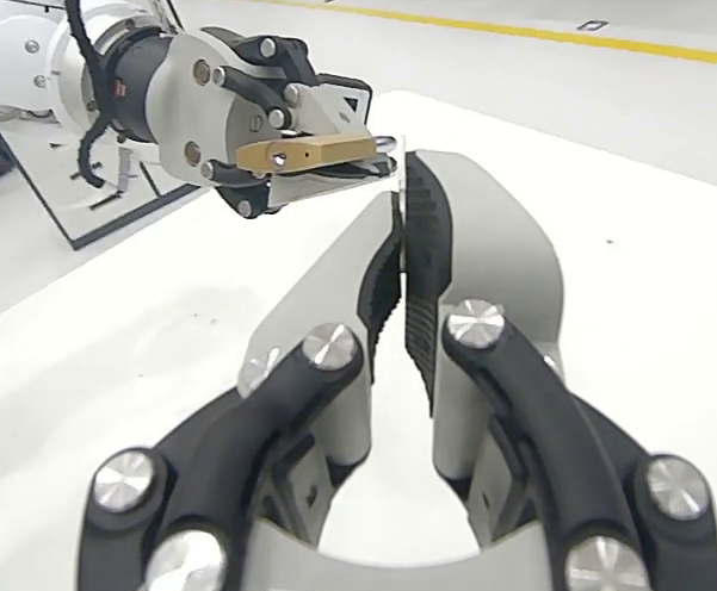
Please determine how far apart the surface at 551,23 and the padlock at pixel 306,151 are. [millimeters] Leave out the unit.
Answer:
2918
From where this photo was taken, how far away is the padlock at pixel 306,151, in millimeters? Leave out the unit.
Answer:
212
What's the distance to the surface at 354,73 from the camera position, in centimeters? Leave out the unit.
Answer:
292.9
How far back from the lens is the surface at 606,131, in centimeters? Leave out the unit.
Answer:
177.4
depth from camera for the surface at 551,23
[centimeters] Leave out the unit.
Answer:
261.1
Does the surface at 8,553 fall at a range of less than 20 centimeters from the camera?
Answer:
No.
